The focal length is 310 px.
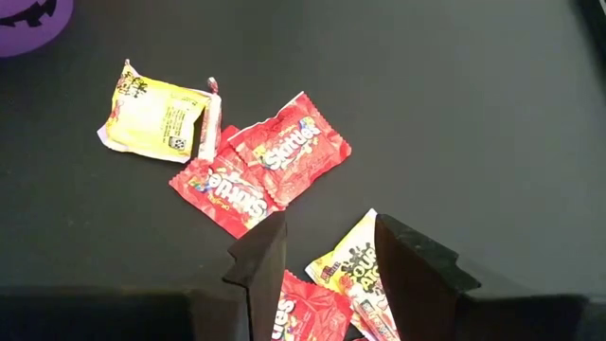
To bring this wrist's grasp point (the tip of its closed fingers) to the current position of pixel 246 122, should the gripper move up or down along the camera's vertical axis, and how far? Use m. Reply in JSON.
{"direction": "up", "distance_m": 0.061}

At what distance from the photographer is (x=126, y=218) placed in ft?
0.751

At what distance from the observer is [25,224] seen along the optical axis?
0.218 m

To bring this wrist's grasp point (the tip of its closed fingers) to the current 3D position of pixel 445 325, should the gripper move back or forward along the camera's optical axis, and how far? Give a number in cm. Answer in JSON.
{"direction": "back", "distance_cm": 4.7}

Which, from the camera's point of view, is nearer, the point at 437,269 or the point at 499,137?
the point at 437,269

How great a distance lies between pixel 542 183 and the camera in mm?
292

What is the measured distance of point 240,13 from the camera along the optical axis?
0.300 metres

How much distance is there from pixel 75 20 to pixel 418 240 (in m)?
0.341

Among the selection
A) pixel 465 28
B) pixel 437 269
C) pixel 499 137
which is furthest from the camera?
pixel 465 28

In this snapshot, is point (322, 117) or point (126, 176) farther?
point (322, 117)

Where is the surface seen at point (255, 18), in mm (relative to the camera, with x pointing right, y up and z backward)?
(-51, 151, -301)

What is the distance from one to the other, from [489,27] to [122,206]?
1.344 feet

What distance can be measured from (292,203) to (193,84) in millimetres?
136

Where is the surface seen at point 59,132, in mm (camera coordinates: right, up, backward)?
(-196, 31, -241)

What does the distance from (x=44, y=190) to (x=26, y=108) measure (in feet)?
0.237

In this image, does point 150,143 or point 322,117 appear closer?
point 150,143

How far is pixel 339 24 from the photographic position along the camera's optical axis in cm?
31.5

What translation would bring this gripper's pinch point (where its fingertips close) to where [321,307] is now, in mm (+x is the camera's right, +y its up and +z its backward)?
(0, -81, -115)

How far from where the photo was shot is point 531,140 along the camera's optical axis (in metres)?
0.306

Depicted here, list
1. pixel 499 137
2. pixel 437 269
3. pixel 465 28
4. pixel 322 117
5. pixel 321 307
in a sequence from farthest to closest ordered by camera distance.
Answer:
pixel 465 28 > pixel 499 137 > pixel 322 117 > pixel 321 307 > pixel 437 269

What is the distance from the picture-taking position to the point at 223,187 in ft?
0.787

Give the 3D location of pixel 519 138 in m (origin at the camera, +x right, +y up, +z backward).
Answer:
(0.212, 0.033, -0.304)

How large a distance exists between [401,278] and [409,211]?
19.2 centimetres

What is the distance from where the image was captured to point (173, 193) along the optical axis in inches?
9.41

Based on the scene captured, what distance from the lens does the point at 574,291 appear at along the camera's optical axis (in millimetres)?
263

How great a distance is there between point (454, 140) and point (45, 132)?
0.350 m

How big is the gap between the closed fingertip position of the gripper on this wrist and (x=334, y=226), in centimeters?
14.4
